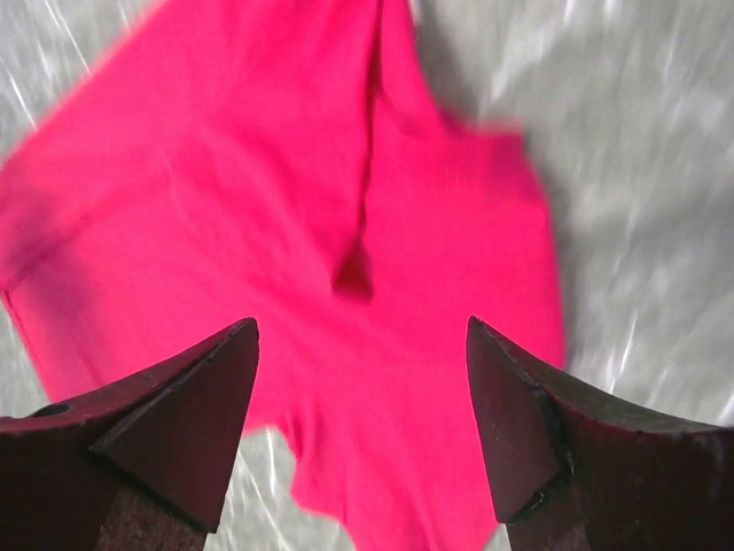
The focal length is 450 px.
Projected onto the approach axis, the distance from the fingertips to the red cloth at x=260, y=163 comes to 15 cm.
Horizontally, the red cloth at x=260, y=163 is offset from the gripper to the left.
